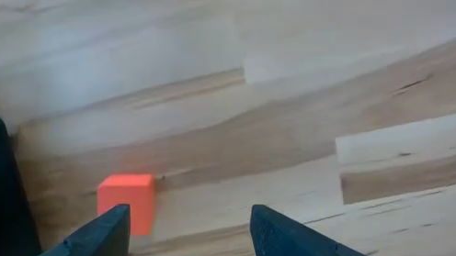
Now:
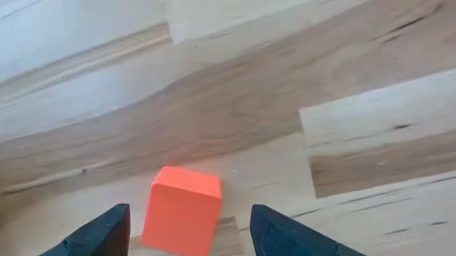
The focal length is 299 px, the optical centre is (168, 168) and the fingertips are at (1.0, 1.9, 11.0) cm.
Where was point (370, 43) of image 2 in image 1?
[387, 95]
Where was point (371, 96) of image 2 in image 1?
[387, 132]
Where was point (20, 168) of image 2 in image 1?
[105, 173]
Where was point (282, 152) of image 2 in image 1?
[321, 169]
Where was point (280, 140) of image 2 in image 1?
[320, 160]
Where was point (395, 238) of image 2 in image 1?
[398, 235]
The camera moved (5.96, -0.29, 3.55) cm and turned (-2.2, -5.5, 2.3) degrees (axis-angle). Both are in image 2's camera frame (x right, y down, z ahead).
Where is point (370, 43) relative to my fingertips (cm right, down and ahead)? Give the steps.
Match in image 1: (387, 95)
Lens distortion: small
Corrected for the turn = (387, 95) rotated by (2.2, 5.5, -2.3) degrees = (434, 66)
Parallax in x = 434 − 370 = 64 px
Pixels from centre = 434 − 168 = 266 px
Depth = (focal length × move right − pixels from centre × move ahead) ÷ parallax = (299 × 5.96 − 266 × 3.55) ÷ 64 = (1782.04 − 944.3) ÷ 64 = 837.74 ÷ 64 = 13.1 cm
Right of the camera ≈ 9.0 cm
Down from the camera ≈ -5.5 cm
From the fingertips = (right, down, depth) − fingertips = (9.0, -5.5, 13.1) − (1.0, 1.9, 11.0) = (8.0, -7.4, 2.1) cm
Is that point where the fingertips would close? no
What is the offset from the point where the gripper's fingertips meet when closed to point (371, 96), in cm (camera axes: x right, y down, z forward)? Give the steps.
Match in image 1: (387, 132)
Lens distortion: small
Corrected for the turn = (387, 132) rotated by (2.2, 5.5, -2.3) degrees = (434, 107)
Parallax in x = 434 − 371 = 63 px
Pixels from centre = 434 − 168 = 266 px
Depth = (focal length × move right − pixels from centre × move ahead) ÷ parallax = (299 × 5.96 − 266 × 3.55) ÷ 63 = (1782.04 − 944.3) ÷ 63 = 837.74 ÷ 63 = 13.3 cm
Right of the camera ≈ 9.2 cm
Down from the camera ≈ -3.2 cm
From the fingertips = (right, down, depth) − fingertips = (9.2, -3.2, 13.3) − (1.0, 1.9, 11.0) = (8.2, -5.1, 2.3) cm
Is that point where the fingertips would close? no
